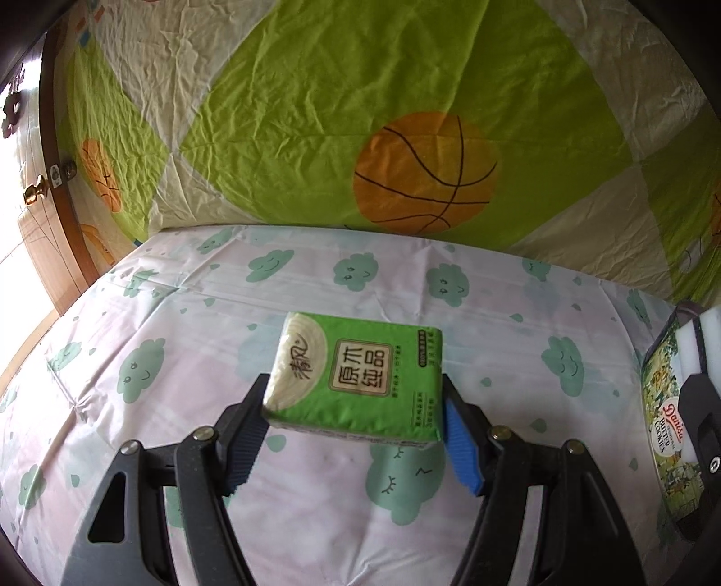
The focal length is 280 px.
Operator: Who's farther from the camera here, pixel [587, 322] or pixel [425, 517]? Reply in plain English.
Robot: The more distant is pixel [587, 322].
Operator: Who's farther from the camera here, the white sheet at [315, 288] or pixel [323, 240]? Reply in plain English.
Robot: The more distant is pixel [323, 240].
Operator: Who's farther from the camera here, pixel [452, 403] or the upright green-and-cream cloth at [279, 112]? Reply in plain English.
Robot: The more distant is the upright green-and-cream cloth at [279, 112].
Operator: Who's farther from the camera here, pixel [452, 199] or pixel [165, 232]? Reply in plain English.
Robot: The more distant is pixel [165, 232].
Operator: What's the depth to pixel [362, 199]? Reply in plain English.
Robot: Around 28.2 cm.
Operator: The upright green-and-cream cloth at [279, 112] is how far from pixel [165, 232]? Reply in plain English.
Robot: Just about 31.2 cm.
